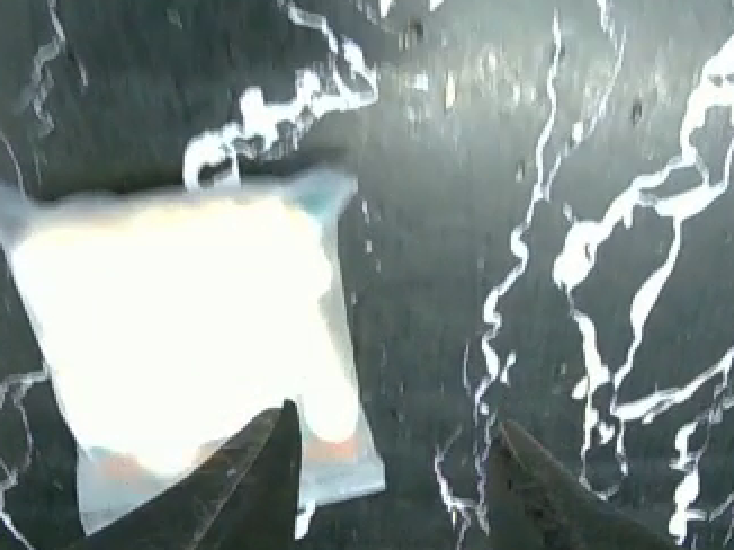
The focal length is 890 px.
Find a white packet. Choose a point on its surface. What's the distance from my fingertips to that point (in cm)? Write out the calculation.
Where the fingertips would meet: pixel (389, 422), depth ≈ 14.9 cm
White packet: pixel (192, 332), depth ≈ 24.3 cm
Ahead = object depth - fingertip depth = 24.3 - 14.9 = 9.4 cm
Right of the fingertips ≈ -5.5 cm
Down from the fingertips ≈ -1.3 cm
Straight-line distance = √(ahead² + right² + down²) = √(9.4² + (-5.5)² + (-1.3)²) = 11.0 cm
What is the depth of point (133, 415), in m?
0.256
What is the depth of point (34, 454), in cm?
27.9
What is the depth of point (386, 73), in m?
0.224
